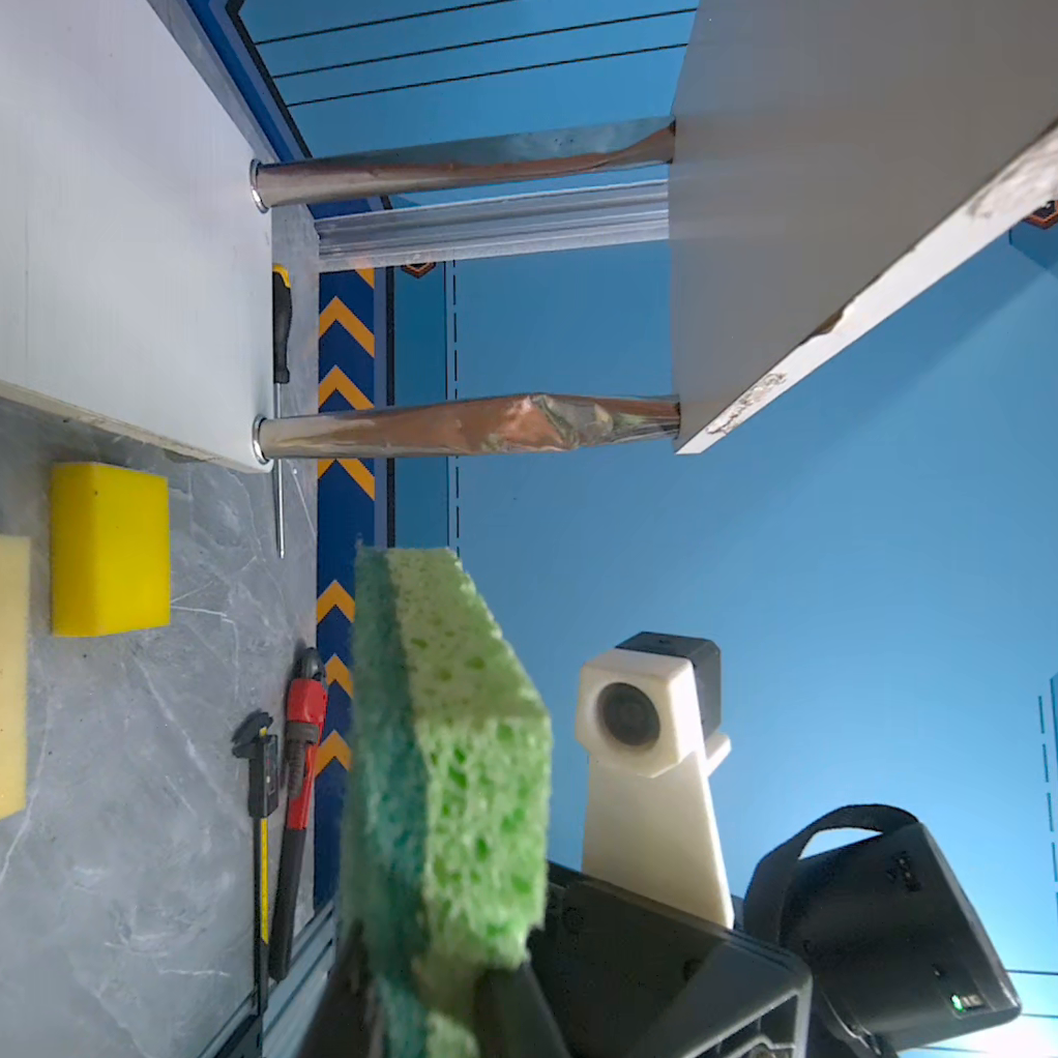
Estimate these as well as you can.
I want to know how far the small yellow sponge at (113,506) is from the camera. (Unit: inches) roughly 14.5 inches
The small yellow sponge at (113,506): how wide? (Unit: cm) roughly 6.5 centimetres
